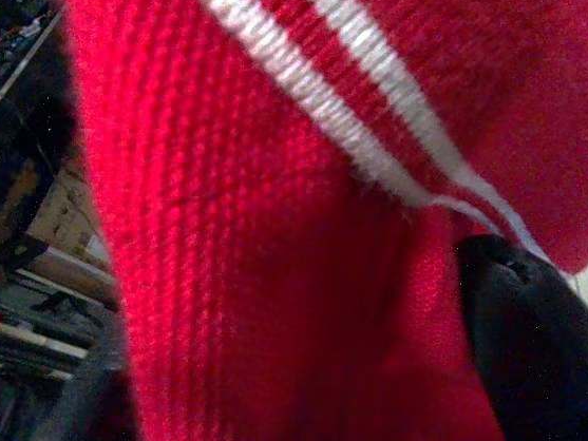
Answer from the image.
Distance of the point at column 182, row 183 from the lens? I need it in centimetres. Roughly 5.6 centimetres from the viewpoint.
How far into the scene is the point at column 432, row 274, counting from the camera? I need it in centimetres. 8.0 centimetres.
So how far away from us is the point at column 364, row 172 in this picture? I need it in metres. Close to 0.063 metres.
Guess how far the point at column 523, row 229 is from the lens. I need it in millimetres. It's 100 millimetres away.
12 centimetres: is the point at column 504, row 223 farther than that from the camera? Nope.
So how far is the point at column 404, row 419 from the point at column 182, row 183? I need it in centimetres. Approximately 6.6 centimetres.
